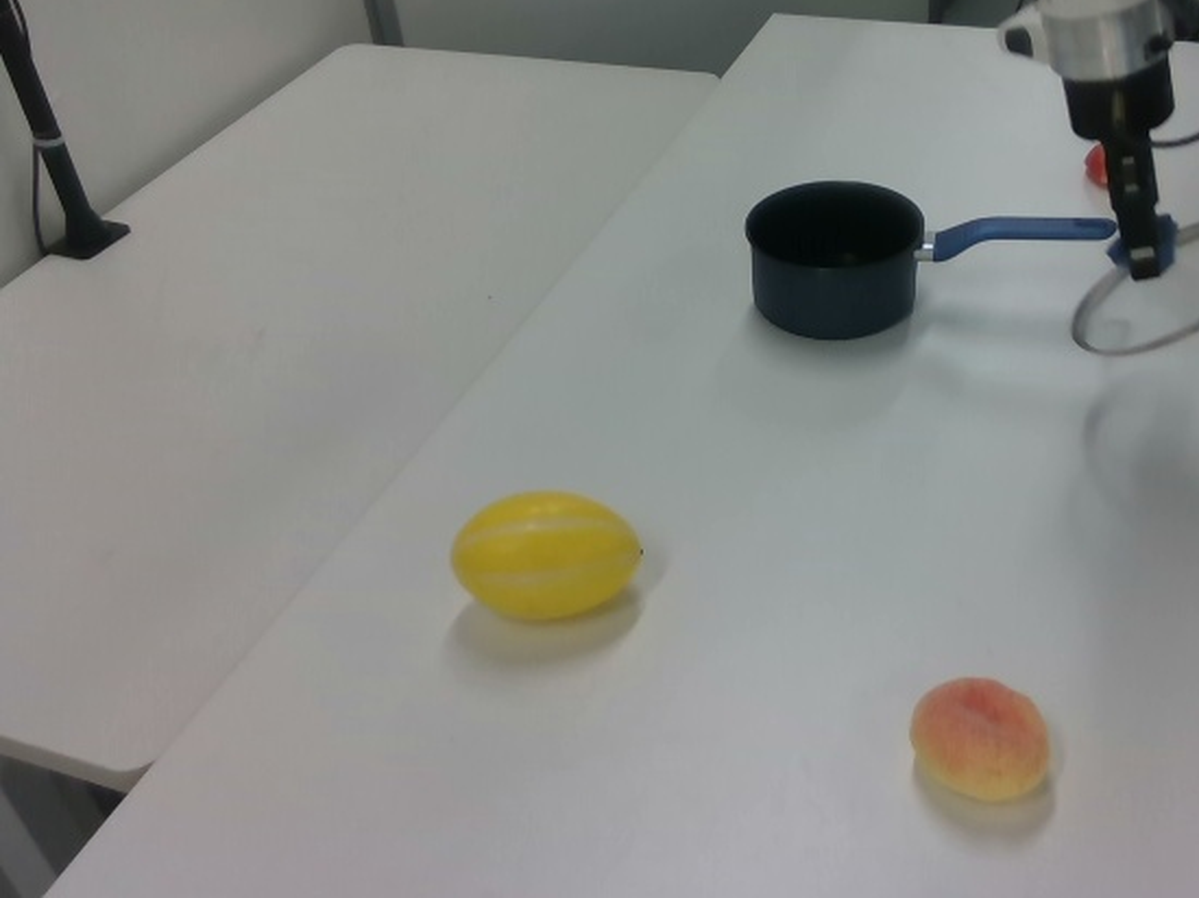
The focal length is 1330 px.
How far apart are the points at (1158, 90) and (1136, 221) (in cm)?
9.4
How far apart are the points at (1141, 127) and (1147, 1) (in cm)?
9.5
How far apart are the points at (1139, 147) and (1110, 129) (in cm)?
2.8
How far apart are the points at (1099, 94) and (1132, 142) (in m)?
0.046
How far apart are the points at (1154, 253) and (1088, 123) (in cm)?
12.3
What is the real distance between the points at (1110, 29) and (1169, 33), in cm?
5.3
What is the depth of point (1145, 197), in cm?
96.0
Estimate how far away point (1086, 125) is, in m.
0.977
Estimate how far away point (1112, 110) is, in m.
0.957
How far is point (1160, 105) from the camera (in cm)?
96.0
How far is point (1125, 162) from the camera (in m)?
0.980
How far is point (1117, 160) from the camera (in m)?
0.978
